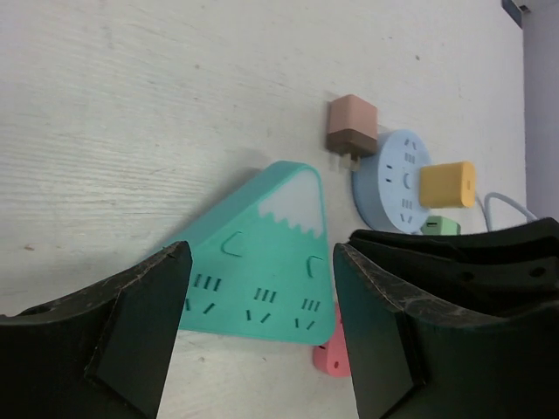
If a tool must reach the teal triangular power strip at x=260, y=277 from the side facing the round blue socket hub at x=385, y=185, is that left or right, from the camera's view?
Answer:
Right.
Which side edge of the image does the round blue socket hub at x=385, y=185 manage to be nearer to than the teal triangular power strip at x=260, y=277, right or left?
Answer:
Right.
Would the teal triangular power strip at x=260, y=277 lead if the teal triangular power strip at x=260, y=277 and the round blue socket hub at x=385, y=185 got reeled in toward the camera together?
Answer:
Yes.
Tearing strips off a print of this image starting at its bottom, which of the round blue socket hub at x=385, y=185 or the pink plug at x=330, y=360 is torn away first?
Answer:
The pink plug.
